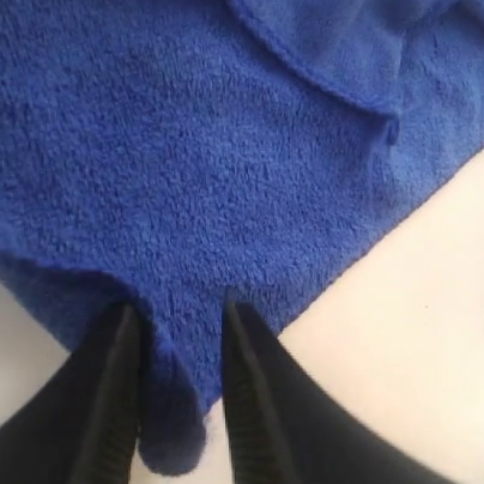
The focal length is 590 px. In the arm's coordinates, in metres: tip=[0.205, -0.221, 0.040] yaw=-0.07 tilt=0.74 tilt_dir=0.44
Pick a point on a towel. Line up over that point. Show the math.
Towel: pixel (150, 107)
Going straight down, the gripper lands at: (139, 331)
Error right in the image ≈ 0.007 m
Error up in the image ≈ 0.051 m
Image right, in the arm's axes = (cos(yaw), sin(yaw)) = (cos(-0.07), sin(-0.07)) = (0.998, -0.070)
Image up, in the arm's axes = (-sin(yaw), cos(yaw)) = (0.070, 0.998)
Move = error right * image right + error up * image up = 0.007 * (0.998, -0.070) + 0.051 * (0.070, 0.998) = (0.011, 0.050) m
New position = tip + move = (0.205, -0.221) + (0.011, 0.050) = (0.216, -0.171) m
Length of the move = sqrt(0.011^2 + 0.050^2) = 0.051 m
Lined up before the move (within 0.02 m)? 0.051 >= 0.02, so no
